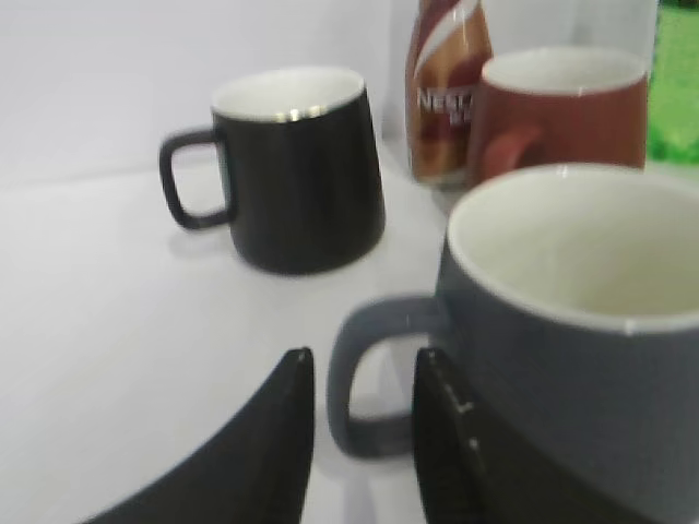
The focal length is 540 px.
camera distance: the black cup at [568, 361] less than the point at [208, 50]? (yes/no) Yes.
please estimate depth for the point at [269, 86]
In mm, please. About 308 mm.
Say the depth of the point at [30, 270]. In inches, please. About 12.5 in.
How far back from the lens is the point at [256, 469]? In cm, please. About 7.3 cm.
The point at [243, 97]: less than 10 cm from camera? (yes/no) No.
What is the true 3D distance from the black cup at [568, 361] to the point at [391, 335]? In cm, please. About 4.8 cm.
